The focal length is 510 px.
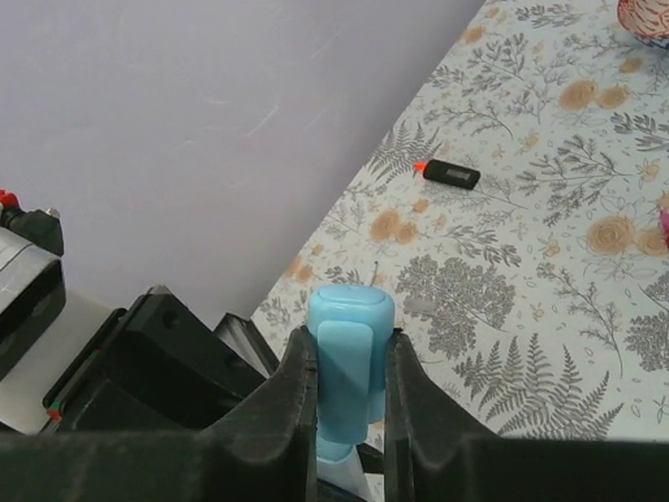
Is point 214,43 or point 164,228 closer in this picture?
point 214,43

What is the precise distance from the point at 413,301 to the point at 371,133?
0.313 meters

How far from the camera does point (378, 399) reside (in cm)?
14.2

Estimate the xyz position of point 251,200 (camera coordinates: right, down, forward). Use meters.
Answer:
(-0.115, -0.070, 0.733)

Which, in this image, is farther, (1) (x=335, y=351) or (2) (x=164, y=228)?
(2) (x=164, y=228)

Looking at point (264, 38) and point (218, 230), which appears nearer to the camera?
point (264, 38)

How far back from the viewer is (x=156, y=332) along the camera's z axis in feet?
0.680

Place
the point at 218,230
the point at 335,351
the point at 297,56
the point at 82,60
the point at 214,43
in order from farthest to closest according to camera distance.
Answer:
1. the point at 218,230
2. the point at 297,56
3. the point at 214,43
4. the point at 82,60
5. the point at 335,351

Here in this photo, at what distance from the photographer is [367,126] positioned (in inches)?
30.21

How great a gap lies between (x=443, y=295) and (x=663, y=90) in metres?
0.289

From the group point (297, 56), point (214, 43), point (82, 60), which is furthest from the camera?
point (297, 56)

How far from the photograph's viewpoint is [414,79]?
769 millimetres

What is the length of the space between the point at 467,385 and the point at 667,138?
0.953 ft

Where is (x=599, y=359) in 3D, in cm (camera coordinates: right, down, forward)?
(21.7, 8.9, 40.2)

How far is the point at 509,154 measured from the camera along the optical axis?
56.8 centimetres

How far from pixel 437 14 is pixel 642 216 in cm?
45.4

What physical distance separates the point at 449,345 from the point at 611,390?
0.525 feet

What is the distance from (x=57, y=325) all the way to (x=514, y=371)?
37.3 cm

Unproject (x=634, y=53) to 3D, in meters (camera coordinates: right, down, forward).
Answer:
(0.309, -0.203, 0.518)

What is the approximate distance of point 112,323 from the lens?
0.720 ft

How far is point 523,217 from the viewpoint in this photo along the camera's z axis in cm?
51.7

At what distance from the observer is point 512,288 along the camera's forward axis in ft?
1.603

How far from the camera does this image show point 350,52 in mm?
708
